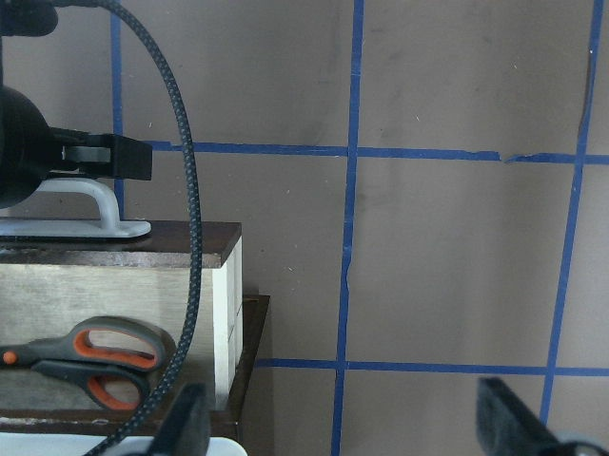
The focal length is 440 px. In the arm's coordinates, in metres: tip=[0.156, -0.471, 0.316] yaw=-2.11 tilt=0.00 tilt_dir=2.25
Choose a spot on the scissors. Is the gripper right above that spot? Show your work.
Scissors: pixel (89, 357)
Spot straight below the gripper: (320, 251)
Error right in the picture ≈ -0.175 m
Error up in the picture ≈ -0.050 m
Picture right, in the arm's axes = (cos(yaw), sin(yaw)) = (cos(-2.11), sin(-2.11)) = (-0.513, -0.858)
Picture up, in the arm's axes = (-sin(yaw), cos(yaw)) = (0.858, -0.513)
Move = error right × picture right + error up × picture up = -0.175 × (-0.513, -0.858) + (-0.050) × (0.858, -0.513) = (0.047, 0.176) m
Target = tip + move = (0.156, -0.471) + (0.047, 0.176) = (0.203, -0.295) m
Distance to move = √(0.047² + 0.176²) = 0.182 m
Lined up (within 0.02 m)? 0.182 ≥ 0.02, so no
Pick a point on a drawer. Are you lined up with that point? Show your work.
Drawer: pixel (228, 305)
Spot straight below the gripper: (320, 251)
Error right in the picture ≈ -0.069 m
Error up in the picture ≈ -0.010 m
Picture right, in the arm's axes = (cos(yaw), sin(yaw)) = (cos(-2.11), sin(-2.11)) = (-0.513, -0.858)
Picture up, in the arm's axes = (-sin(yaw), cos(yaw)) = (0.858, -0.513)
Move = error right × picture right + error up × picture up = -0.069 × (-0.513, -0.858) + (-0.010) × (0.858, -0.513) = (0.027, 0.064) m
Target = tip + move = (0.156, -0.471) + (0.027, 0.064) = (0.183, -0.407) m
Distance to move = √(0.027² + 0.064²) = 0.069 m
Lined up (within 0.02 m)? 0.069 ≥ 0.02, so no
